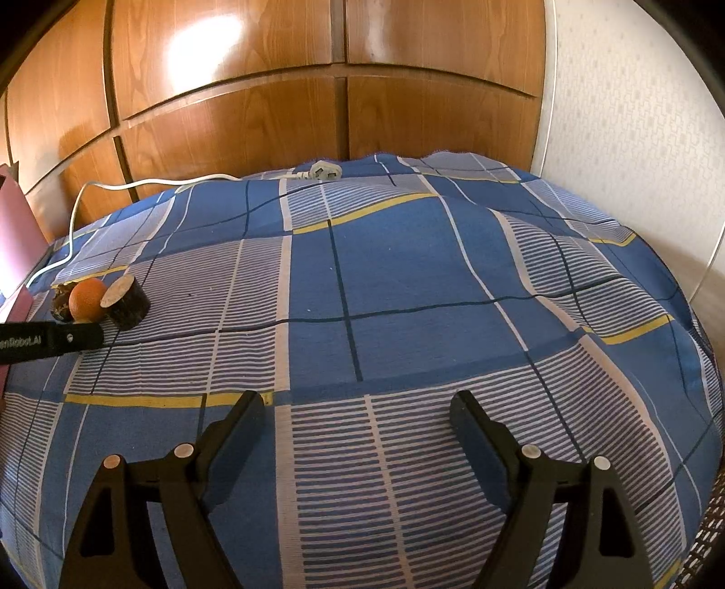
[request] Tell me the distance between the surface at column 554, row 421 and the surface at column 323, row 250. (Unit: centimetres)
[reply] roughly 18.5 centimeters
[request] Measure how far the surface at column 505, row 407 and the surface at column 340, row 461 are from each other. (Unit: centimetres)
[reply] 7.8 centimeters
[request] Measure how far the surface at column 330, row 362 and the surface at column 375, row 218 are from each other. (Unit: centimetres)
[reply] The distance is about 13.0 centimeters.
[request] In terms of distance to the camera, which is greater: the surface at column 340, row 461 or the surface at column 334, row 312?
[reply] The surface at column 334, row 312, by depth.
[request] Looking from the camera, how much further away is the surface at column 375, row 218 than the surface at column 554, row 421 in centimetres?
[reply] By about 11.0 centimeters.
[request] how far away is the surface at column 505, row 407 from the camera in this shot
(Unit: centimetres)
[reply] Maybe 11.2 centimeters.
[request] From this vantage point, how far off is the surface at column 323, row 250 in centimetres?
[reply] That's 20.2 centimeters.
[request] Guess how far the surface at column 330, row 362 is from the lens. (Unit: centimetres)
[reply] It's about 13.3 centimeters away.
